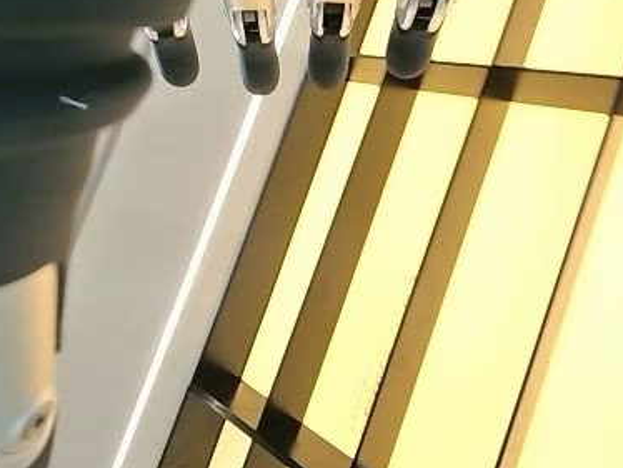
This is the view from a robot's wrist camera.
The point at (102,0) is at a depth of 59 mm.
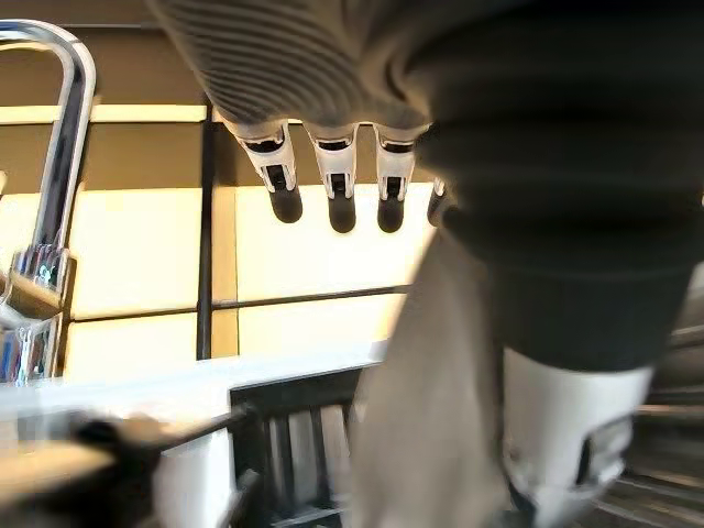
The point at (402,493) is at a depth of 121 mm.
